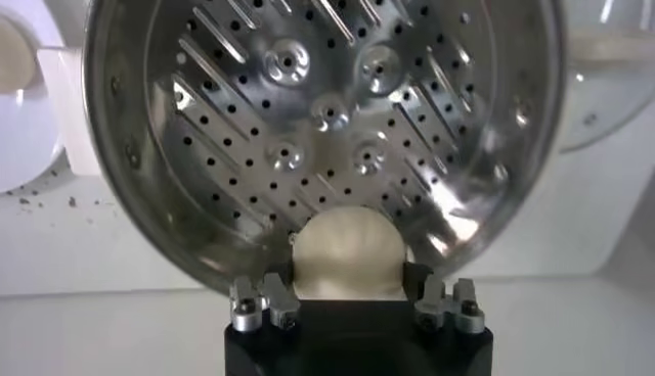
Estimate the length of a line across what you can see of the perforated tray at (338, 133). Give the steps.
Physical size ≈ 29.7 cm
Edges: (97, 146), (548, 146)
Apparent size = 548 - 97 = 451 px
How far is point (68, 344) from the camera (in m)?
0.423
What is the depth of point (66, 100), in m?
0.209
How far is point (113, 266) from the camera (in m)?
0.485
